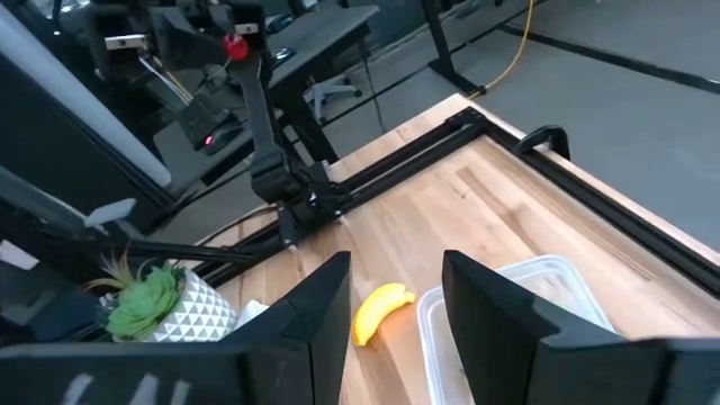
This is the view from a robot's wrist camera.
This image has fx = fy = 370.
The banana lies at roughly 48.6 centimetres from the camera.
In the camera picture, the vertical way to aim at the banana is down.
